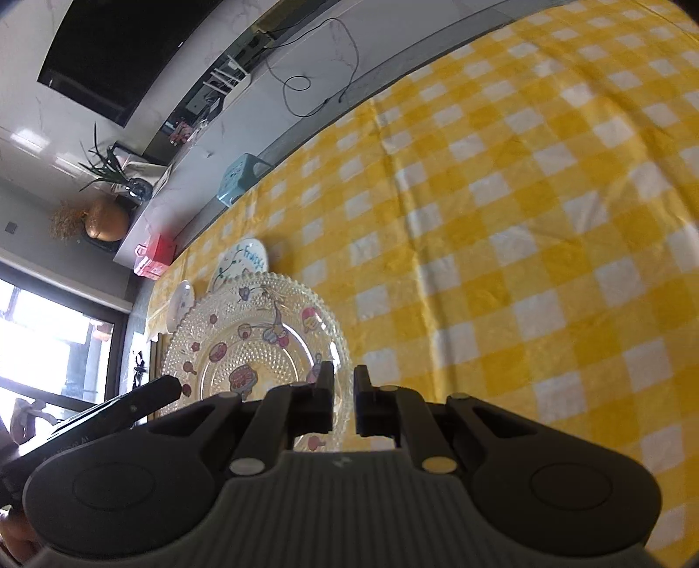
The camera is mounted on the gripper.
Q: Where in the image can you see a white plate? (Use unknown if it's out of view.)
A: [245, 260]
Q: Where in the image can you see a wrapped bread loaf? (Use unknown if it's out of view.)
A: unknown
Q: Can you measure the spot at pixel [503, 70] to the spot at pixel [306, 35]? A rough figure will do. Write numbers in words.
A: forty-seven inches
